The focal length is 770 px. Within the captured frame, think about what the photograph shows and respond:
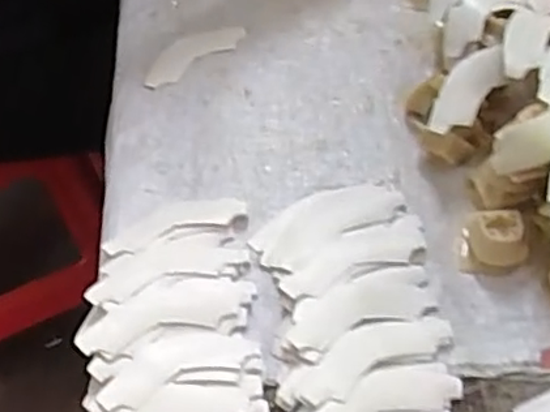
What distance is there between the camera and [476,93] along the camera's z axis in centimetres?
61.6

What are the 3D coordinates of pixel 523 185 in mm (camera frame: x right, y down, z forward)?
(190, -16, 596)

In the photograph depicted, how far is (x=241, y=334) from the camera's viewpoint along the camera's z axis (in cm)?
56.2

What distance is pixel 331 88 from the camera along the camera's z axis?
724 mm

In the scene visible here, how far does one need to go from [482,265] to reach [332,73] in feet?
0.809

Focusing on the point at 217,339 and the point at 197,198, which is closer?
the point at 217,339

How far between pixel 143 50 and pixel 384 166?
0.268 meters

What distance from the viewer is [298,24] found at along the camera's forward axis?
0.781 meters

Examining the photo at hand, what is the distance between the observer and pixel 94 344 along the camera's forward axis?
0.535m

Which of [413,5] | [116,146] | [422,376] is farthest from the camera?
[413,5]

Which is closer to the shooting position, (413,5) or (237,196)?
(237,196)

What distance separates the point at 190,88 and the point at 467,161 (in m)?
0.263

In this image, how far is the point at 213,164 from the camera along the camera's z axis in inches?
26.11

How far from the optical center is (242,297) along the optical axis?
1.900 ft

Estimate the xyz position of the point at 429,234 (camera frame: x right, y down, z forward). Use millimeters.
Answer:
(122, 22, 613)

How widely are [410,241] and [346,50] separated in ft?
0.784

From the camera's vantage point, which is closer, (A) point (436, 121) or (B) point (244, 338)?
(B) point (244, 338)

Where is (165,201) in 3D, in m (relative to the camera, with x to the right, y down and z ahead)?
(-0.091, -0.004, 0.636)

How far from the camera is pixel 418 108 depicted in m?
0.681

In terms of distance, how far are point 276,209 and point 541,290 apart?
0.710ft

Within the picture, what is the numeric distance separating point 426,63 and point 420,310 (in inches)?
10.82

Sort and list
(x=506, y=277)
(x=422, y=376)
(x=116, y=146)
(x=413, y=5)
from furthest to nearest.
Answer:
(x=413, y=5) > (x=116, y=146) > (x=506, y=277) > (x=422, y=376)

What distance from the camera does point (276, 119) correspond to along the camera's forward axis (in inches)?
27.69
